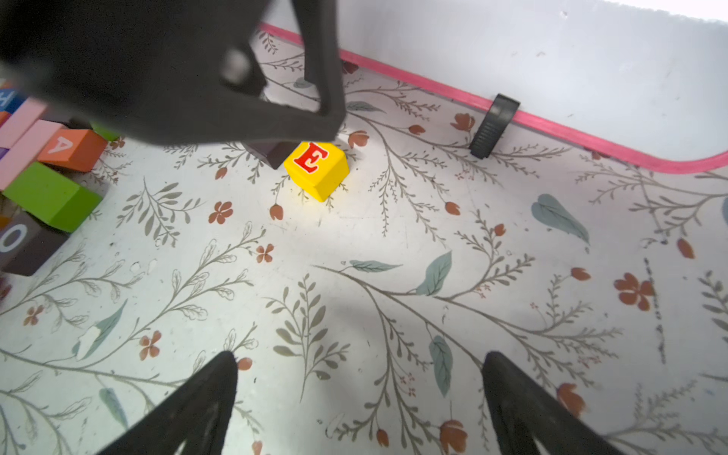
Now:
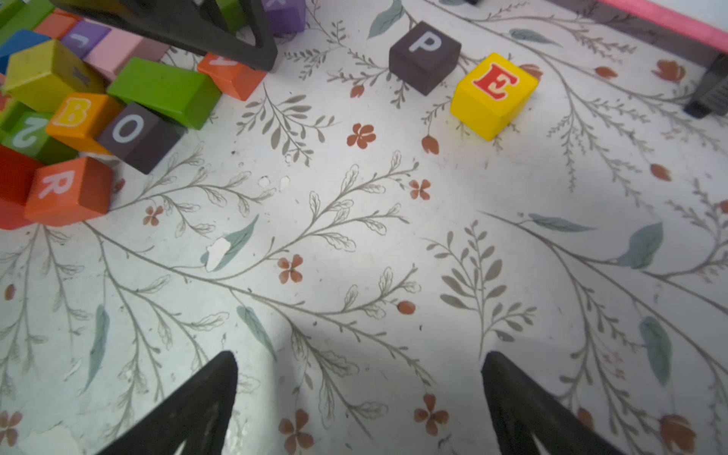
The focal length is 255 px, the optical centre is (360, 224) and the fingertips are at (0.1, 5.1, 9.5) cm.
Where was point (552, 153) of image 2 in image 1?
[371, 204]
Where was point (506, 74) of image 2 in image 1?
[319, 150]
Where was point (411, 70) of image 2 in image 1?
[257, 153]
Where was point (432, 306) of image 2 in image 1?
[266, 358]
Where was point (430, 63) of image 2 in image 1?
[267, 149]
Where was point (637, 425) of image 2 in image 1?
[422, 436]
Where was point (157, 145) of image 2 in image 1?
[39, 249]
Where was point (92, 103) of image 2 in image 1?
out of view
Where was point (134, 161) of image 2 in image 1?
[14, 268]
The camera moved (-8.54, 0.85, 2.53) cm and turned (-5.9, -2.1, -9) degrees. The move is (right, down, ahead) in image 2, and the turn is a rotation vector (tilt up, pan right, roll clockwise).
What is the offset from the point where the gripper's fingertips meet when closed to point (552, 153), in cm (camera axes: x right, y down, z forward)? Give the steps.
In image 1: (371, 204)
Lens distortion: small
With the camera's turn undone = (371, 204) rotated by (5.9, 2.1, 9) degrees = (386, 180)
Parallax in x = 386 − 552 = -166 px
Pixels from centre = 386 − 360 = 26 px
Depth = (focal length × move right − pixels from centre × move ahead) / parallax = (255 × (-8.54) − 26 × 2.53) / (-166) = (-2177.7 − 65.78) / (-166) = -2243.48 / (-166) = 13.5 cm
Right of the camera ≈ 10.2 cm
Down from the camera ≈ -3.5 cm
From the fingertips = (right, down, depth) − fingertips = (10.2, -3.5, 13.5) − (0.1, 5.1, 9.5) = (10.1, -8.6, 4.0) cm
If I closed now, would that point be between the fingertips? no
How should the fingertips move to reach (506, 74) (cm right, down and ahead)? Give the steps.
In image 1: (319, 150)
Lens distortion: small
With the camera's turn undone = (319, 150) rotated by (5.9, 2.1, 9) degrees = (342, 116)
Parallax in x = 342 − 506 = -164 px
Pixels from centre = 342 − 360 = -18 px
Depth = (focal length × move right − pixels from centre × move ahead) / parallax = (255 × (-8.54) − (-18) × 2.53) / (-164) = (-2177.7 − (-45.54)) / (-164) = -2132.16 / (-164) = 13.0 cm
Right of the camera ≈ 7.5 cm
Down from the camera ≈ -7.1 cm
From the fingertips = (right, down, depth) − fingertips = (7.5, -7.1, 13.0) − (0.1, 5.1, 9.5) = (7.4, -12.2, 3.5) cm
If I closed now, would that point be between the fingertips? no
